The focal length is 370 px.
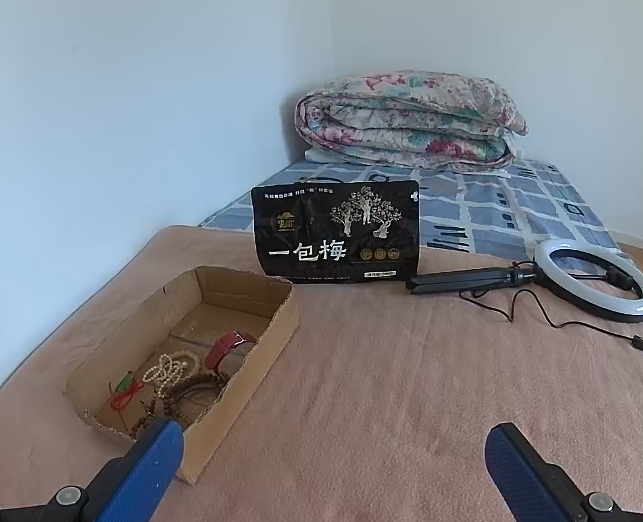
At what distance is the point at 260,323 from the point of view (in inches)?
18.40

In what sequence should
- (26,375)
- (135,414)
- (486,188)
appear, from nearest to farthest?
(135,414) → (26,375) → (486,188)

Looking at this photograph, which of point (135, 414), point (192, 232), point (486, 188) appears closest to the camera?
point (135, 414)

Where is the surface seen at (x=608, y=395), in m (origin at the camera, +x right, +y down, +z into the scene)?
(0.337, 0.143, 0.307)

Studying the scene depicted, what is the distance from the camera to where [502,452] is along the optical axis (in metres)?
0.087

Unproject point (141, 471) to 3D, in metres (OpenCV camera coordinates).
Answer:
(-0.048, 0.053, 0.075)

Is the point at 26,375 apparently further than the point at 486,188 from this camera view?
No

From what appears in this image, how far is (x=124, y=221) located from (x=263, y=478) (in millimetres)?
565

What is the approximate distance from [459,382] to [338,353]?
143 millimetres

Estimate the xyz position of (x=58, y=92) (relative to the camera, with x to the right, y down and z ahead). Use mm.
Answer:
(-428, -297, 439)

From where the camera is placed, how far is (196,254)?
2.155 ft

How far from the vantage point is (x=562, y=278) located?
479 millimetres

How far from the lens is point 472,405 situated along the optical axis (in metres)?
0.329

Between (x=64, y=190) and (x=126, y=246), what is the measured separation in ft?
0.611

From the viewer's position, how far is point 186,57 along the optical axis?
0.711 metres

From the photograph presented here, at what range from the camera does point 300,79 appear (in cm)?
125.2

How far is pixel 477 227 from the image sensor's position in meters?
0.737

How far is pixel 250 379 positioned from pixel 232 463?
0.088 metres

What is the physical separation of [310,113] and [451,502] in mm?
1153

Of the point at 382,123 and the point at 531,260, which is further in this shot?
the point at 382,123

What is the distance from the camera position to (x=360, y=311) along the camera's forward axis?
484 millimetres

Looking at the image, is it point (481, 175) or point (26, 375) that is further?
point (481, 175)

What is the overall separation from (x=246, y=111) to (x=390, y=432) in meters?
0.939
